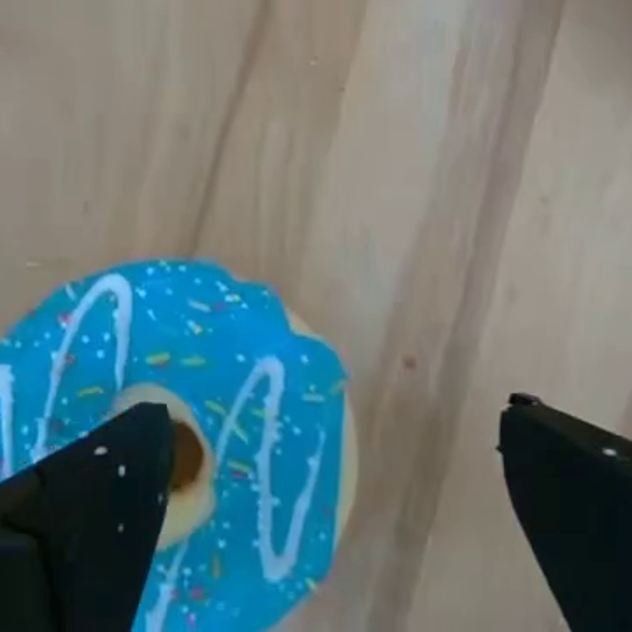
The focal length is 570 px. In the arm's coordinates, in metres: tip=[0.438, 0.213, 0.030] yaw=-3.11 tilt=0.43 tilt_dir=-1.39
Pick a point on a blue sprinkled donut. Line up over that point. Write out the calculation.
Blue sprinkled donut: pixel (237, 383)
Spot straight below the gripper: (336, 415)
Error right in the picture ≈ -0.019 m
Error up in the picture ≈ 0.006 m
Picture right, in the arm's axes = (cos(yaw), sin(yaw)) = (cos(-3.11), sin(-3.11)) = (-1.000, -0.032)
Picture up, in the arm's axes = (-sin(yaw), cos(yaw)) = (0.032, -1.000)
Move = error right * picture right + error up * picture up = -0.019 * (-1.000, -0.032) + 0.006 * (0.032, -1.000) = (0.019, -0.005) m
Goal = tip + move = (0.438, 0.213) + (0.019, -0.005) = (0.457, 0.208) m
Distance to move = sqrt(0.019^2 + (-0.005)^2) = 0.01965 m
Already lined up (within 0.02 m)? 0.01965 < 0.02, so yes
